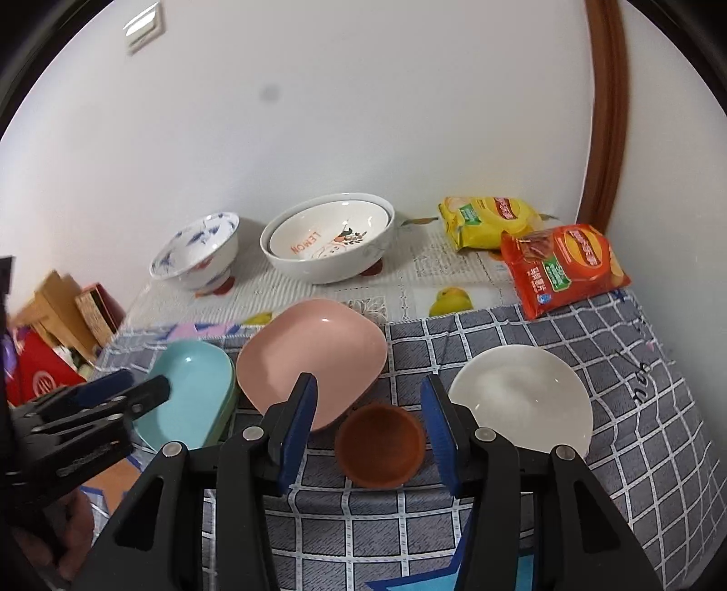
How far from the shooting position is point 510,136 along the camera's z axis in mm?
375

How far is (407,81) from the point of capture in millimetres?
321

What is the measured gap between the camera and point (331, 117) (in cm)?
36.2

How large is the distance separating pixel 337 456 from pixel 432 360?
0.134 meters

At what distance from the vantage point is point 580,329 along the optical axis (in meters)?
0.272

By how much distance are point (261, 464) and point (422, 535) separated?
0.588ft

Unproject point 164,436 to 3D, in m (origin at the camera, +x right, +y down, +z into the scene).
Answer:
(-0.234, 0.144, 0.232)

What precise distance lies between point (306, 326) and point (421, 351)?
0.442 feet

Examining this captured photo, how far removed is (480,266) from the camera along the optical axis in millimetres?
373

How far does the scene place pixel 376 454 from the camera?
208 millimetres

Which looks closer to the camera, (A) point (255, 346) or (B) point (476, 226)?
(A) point (255, 346)

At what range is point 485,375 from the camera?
0.211 metres

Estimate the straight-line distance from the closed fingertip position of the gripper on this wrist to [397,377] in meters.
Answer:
0.146

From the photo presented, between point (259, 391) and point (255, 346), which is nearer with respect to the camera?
point (259, 391)

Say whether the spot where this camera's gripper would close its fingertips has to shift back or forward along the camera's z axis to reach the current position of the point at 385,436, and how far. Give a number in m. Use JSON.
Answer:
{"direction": "forward", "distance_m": 0.086}

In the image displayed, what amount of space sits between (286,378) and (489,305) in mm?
245

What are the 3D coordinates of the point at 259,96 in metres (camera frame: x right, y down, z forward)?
(-0.175, -0.337, 0.322)

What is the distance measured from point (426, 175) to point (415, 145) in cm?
5.9

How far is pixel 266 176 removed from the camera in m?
0.423

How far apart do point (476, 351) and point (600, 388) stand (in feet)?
0.491

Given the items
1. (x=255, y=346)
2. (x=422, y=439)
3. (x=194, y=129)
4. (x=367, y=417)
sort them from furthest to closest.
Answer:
(x=194, y=129) > (x=255, y=346) > (x=367, y=417) > (x=422, y=439)

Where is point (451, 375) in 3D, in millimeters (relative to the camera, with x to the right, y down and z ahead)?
(81, 65, 262)

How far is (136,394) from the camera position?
0.119 m

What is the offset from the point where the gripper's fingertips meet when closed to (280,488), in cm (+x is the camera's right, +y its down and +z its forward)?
(-2.6, 1.3, -6.6)

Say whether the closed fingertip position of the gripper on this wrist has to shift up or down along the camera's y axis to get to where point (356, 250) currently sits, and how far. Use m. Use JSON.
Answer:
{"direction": "up", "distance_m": 0.105}

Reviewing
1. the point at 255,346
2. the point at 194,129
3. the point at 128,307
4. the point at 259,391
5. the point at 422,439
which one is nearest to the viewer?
the point at 422,439

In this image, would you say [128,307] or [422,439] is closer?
[422,439]
